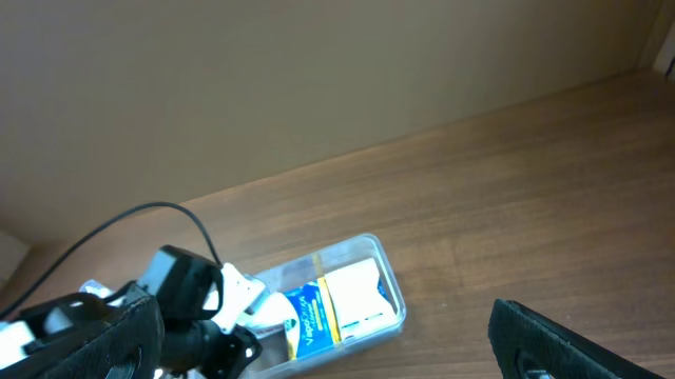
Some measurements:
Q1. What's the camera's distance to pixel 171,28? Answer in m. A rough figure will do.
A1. 0.58 m

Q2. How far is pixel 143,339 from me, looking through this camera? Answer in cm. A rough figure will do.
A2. 8 cm

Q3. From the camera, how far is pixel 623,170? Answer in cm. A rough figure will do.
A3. 55 cm

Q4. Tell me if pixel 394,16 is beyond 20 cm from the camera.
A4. yes

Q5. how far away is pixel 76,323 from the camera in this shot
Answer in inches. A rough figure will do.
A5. 11 in

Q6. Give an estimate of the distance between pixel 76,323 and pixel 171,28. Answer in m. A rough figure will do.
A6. 0.49 m

